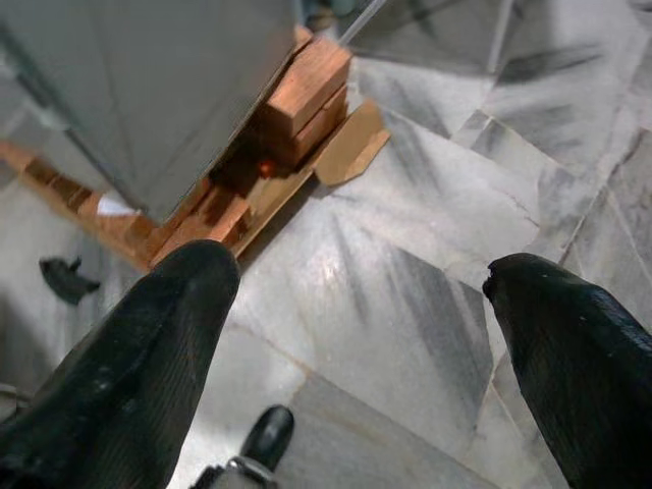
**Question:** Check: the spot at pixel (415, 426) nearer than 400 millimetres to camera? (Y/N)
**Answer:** N

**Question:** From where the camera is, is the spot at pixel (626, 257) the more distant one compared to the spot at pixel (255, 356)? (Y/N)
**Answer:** Y

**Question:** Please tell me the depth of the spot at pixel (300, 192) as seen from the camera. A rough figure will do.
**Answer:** 900 millimetres

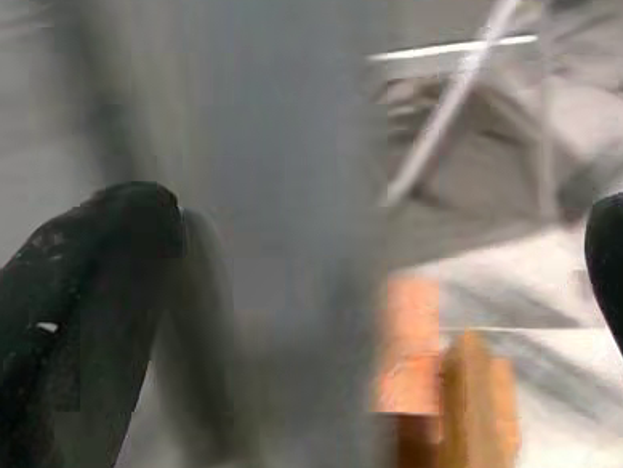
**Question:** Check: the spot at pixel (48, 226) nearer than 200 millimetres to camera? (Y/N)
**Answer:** Y

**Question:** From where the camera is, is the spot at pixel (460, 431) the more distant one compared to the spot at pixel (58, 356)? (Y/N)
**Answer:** Y

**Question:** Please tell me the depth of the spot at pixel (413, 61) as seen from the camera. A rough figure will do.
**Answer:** 891 millimetres

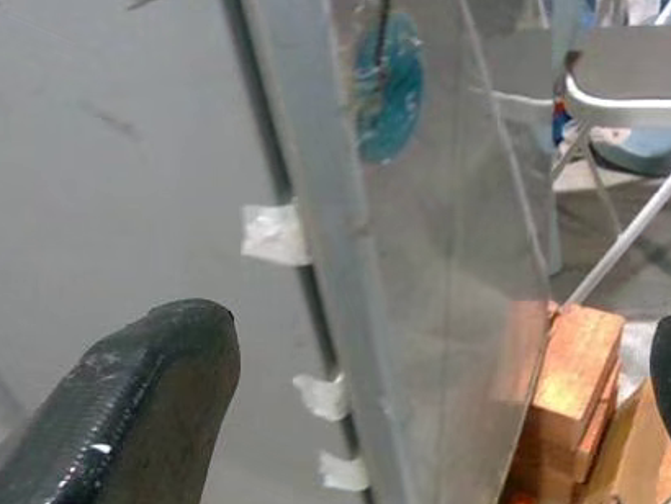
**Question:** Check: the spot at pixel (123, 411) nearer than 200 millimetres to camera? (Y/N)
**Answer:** Y

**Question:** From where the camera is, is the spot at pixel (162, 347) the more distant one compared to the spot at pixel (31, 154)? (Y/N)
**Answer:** N

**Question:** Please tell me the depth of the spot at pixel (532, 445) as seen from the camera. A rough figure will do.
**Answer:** 839 millimetres

